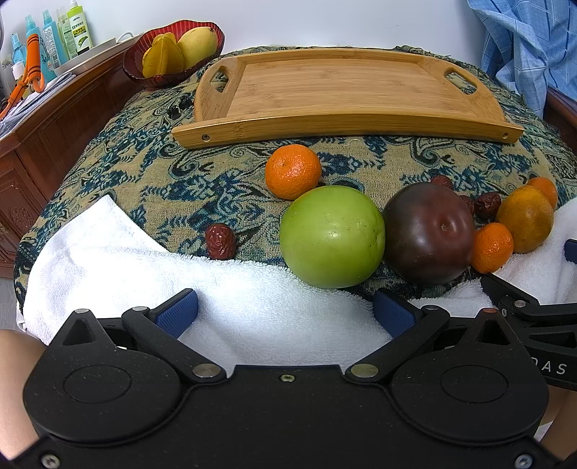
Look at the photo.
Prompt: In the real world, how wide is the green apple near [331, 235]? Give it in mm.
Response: Approx. 57 millimeters

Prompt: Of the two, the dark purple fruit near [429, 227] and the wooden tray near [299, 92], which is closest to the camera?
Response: The dark purple fruit

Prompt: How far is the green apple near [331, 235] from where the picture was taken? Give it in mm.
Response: Approx. 129 millimeters

